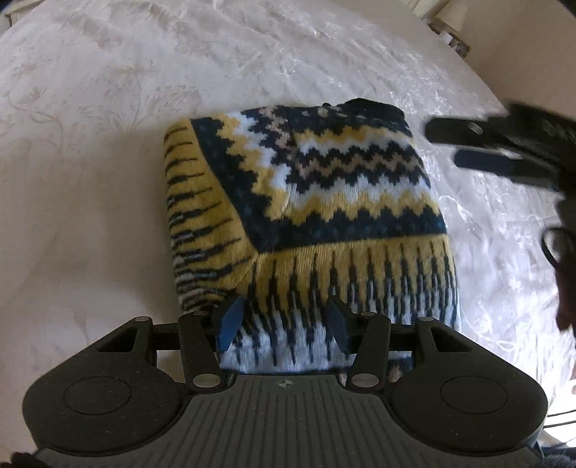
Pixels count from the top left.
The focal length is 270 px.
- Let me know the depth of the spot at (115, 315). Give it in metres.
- 0.135m, roughly.
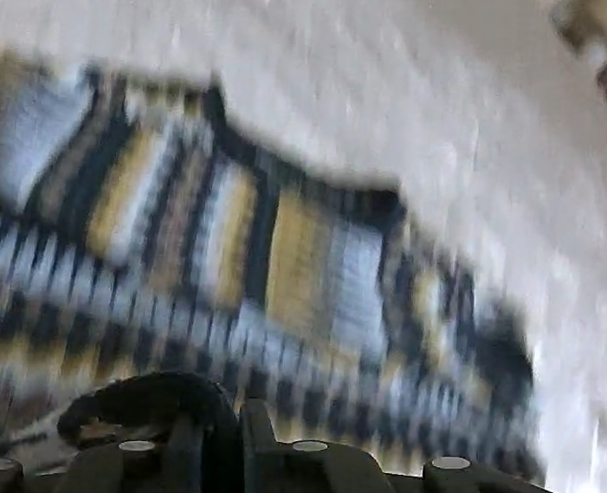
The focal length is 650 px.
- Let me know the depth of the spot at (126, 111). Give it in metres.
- 0.422m, roughly.
